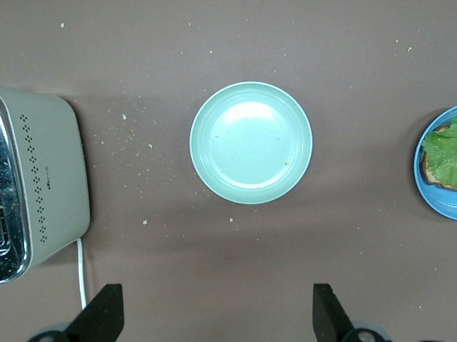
- Does hugging the right side of the frame give less or more clearance from the toaster than hugging the left side?
= more
- Because of the toaster, which side of the frame is the risky lane, right or left?
= left
